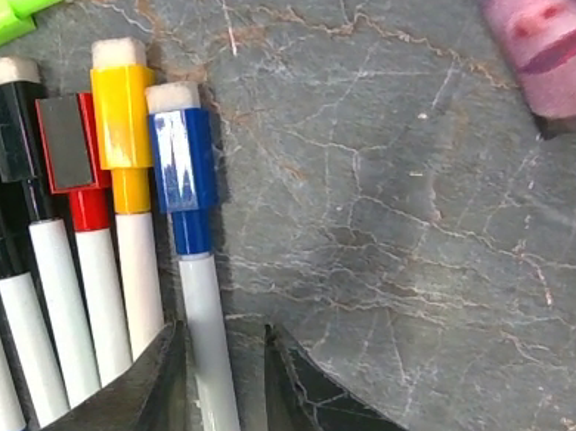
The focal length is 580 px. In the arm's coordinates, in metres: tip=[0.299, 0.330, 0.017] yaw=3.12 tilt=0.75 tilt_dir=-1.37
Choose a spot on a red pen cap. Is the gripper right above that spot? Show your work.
Red pen cap: pixel (65, 117)
Where the gripper would land: (224, 342)
Gap right in the image ≈ -0.037 m
Gap up in the image ≈ 0.057 m
Image right, in the arm's axes = (cos(yaw), sin(yaw)) = (cos(3.12), sin(3.12)) = (-1.000, 0.022)
Image up, in the arm's axes = (-sin(yaw), cos(yaw)) = (-0.022, -1.000)
Move = gap right * image right + gap up * image up = -0.037 * (-1.000, 0.022) + 0.057 * (-0.022, -1.000) = (0.036, -0.058) m
Target = tip + move = (0.299, 0.330) + (0.036, -0.058) = (0.335, 0.272) m
Distance to move = sqrt(0.036^2 + (-0.058)^2) = 0.068 m
Lined up (within 0.02 m)? 0.068 >= 0.02, so no
